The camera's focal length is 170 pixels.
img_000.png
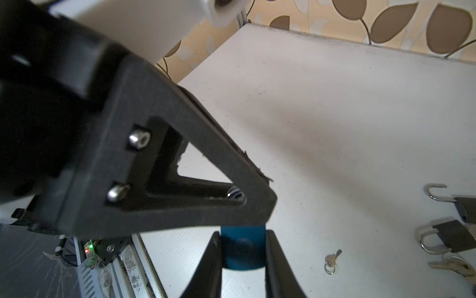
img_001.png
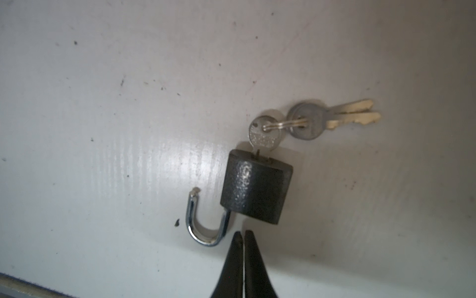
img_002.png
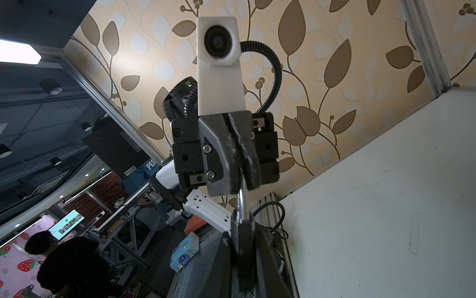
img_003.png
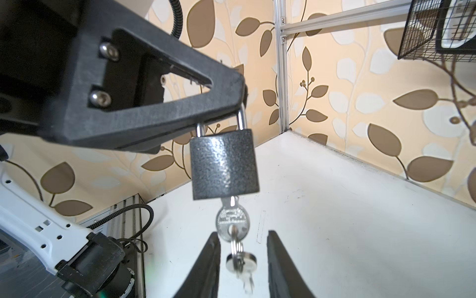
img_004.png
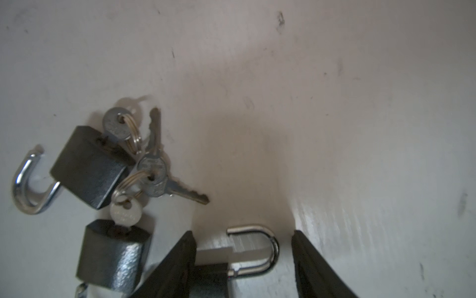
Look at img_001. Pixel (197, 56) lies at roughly 8.2 centimetres from the camera.
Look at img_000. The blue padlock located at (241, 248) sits 8.0 centimetres from the camera.
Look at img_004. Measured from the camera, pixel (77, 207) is 9.7 centimetres away.
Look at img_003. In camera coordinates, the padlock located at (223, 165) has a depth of 7.4 centimetres.
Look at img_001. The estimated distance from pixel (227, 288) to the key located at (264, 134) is 6.1 centimetres.
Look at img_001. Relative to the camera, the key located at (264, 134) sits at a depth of 8.6 centimetres.
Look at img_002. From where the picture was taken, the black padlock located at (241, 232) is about 8.1 centimetres away.
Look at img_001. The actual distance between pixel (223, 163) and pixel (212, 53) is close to 5.3 centimetres.
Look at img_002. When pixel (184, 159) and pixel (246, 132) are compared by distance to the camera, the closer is pixel (246, 132).
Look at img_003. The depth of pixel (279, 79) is 79.0 centimetres.
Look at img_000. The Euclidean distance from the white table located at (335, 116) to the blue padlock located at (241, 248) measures 37.1 centimetres.
